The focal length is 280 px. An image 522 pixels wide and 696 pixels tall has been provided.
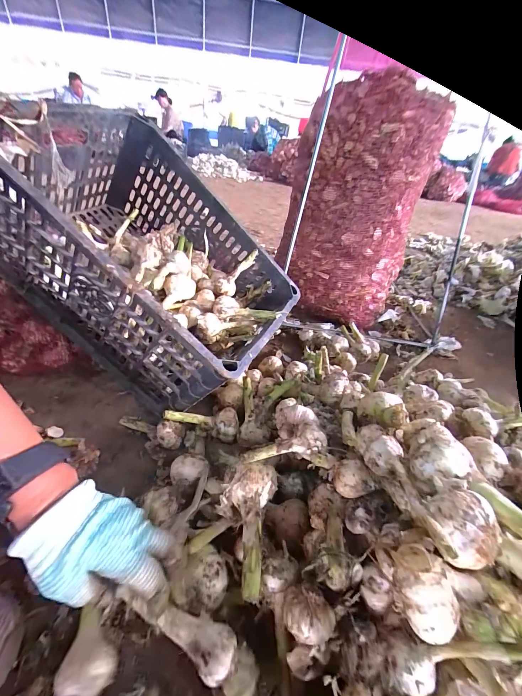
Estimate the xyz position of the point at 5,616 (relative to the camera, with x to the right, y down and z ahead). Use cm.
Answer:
(-24.6, 25.9, 27.0)

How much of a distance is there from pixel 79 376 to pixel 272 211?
66.66 inches

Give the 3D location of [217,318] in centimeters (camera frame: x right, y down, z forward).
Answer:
(-7.7, -5.2, 48.9)

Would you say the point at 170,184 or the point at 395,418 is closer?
the point at 395,418

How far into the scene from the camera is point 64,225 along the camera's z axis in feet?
1.055

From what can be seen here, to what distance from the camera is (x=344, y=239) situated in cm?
72.7

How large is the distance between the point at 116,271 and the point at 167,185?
309 millimetres

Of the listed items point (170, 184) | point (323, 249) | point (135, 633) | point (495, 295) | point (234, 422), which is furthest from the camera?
point (495, 295)

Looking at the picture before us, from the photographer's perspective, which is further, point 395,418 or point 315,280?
point 315,280

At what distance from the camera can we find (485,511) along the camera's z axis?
202 millimetres

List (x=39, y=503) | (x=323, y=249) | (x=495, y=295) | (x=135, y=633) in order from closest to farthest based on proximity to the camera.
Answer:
(x=39, y=503) → (x=135, y=633) → (x=323, y=249) → (x=495, y=295)

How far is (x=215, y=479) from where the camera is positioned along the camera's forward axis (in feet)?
1.221

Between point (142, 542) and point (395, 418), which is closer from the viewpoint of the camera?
point (142, 542)

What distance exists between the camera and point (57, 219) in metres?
0.320

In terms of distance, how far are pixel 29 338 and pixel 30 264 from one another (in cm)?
14.1

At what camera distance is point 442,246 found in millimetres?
1615

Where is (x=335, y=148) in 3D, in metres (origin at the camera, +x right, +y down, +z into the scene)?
(0.172, -0.465, 0.651)

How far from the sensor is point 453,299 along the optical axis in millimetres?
1039

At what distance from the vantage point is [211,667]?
0.236 meters

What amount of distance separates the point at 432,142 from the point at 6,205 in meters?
0.804

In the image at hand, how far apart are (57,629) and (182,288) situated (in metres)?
0.450

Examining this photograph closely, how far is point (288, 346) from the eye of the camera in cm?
75.4

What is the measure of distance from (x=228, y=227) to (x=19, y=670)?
63.7 centimetres
